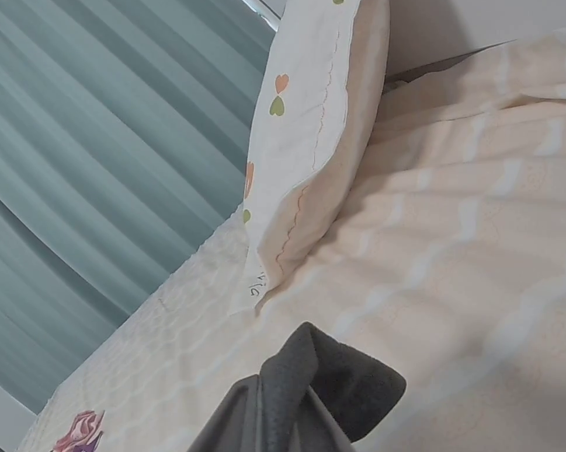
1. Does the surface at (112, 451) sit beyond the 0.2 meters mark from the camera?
Yes.
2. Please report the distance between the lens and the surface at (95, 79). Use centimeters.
It's roughly 110.9 centimeters from the lens.
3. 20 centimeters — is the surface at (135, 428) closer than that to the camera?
No.
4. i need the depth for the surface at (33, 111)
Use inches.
Roughly 44.2 inches.
